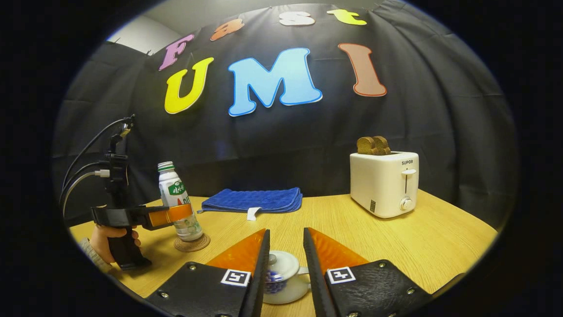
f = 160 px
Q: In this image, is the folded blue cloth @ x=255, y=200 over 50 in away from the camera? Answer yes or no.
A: no
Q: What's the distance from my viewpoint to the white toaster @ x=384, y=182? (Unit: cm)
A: Roughly 26.4 cm from the viewpoint.
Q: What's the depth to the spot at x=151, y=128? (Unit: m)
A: 0.546 m from the camera.
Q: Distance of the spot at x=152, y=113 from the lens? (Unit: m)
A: Roughly 0.535 m.
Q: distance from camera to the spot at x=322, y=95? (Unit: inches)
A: That's 20.6 in.
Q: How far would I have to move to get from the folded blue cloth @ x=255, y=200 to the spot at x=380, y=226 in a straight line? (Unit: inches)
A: My estimate is 15.4 in.
